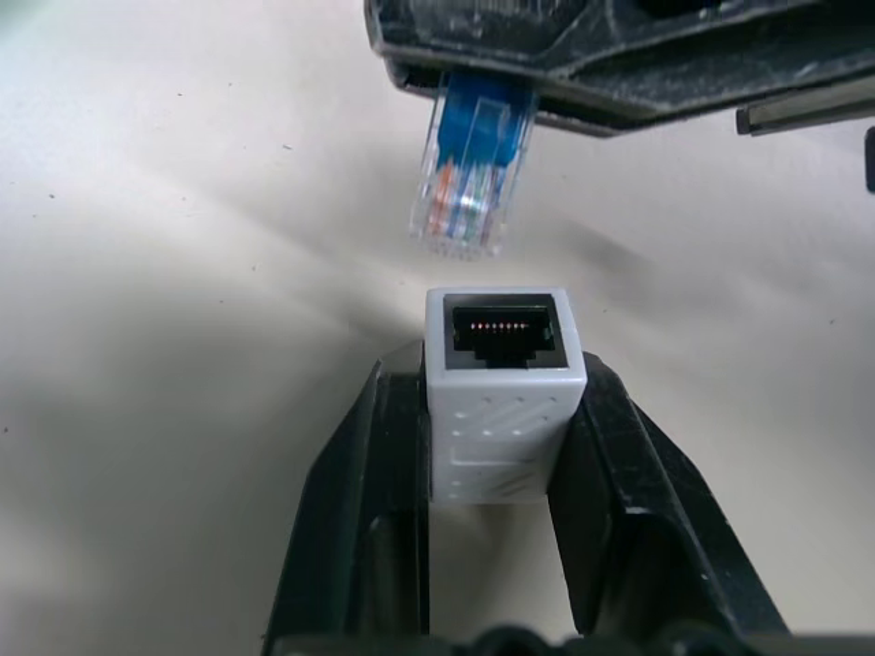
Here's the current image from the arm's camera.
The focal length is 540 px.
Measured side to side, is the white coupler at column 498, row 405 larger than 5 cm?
no
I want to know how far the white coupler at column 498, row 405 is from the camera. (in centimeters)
The depth is 7.3 cm.
